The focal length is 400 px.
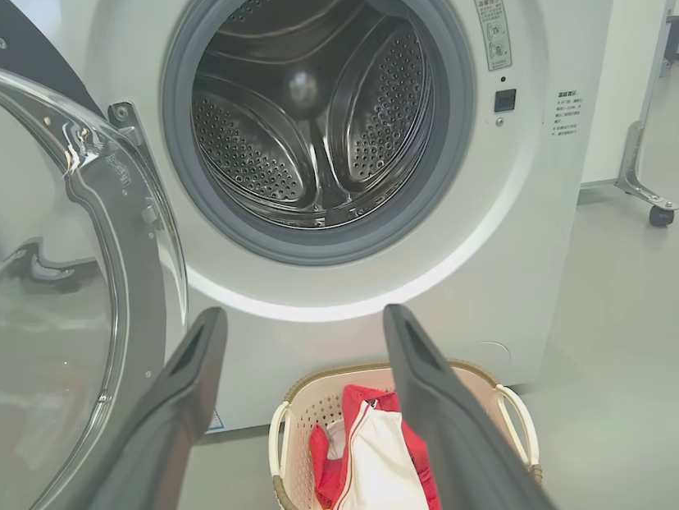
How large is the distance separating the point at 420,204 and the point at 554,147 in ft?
0.505

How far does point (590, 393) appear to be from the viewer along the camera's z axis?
73.9 cm

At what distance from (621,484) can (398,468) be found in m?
0.375

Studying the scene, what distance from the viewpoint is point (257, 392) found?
558 millimetres

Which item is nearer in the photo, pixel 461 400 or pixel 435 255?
pixel 461 400

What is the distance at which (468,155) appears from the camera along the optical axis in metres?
0.477

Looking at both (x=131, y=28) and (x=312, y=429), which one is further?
(x=312, y=429)

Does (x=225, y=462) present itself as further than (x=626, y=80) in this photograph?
No

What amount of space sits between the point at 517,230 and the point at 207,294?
0.394 m

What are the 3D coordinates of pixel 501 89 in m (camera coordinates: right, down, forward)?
(0.170, -0.174, 0.442)

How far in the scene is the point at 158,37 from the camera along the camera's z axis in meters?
0.375

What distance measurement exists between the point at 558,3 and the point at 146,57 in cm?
39.6

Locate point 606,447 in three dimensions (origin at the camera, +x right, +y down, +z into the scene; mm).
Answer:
(422, 304, 646)

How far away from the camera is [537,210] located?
50.0 centimetres

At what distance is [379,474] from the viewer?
0.465 meters

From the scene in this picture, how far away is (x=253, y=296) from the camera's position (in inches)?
20.47

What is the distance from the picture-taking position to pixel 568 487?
581 mm
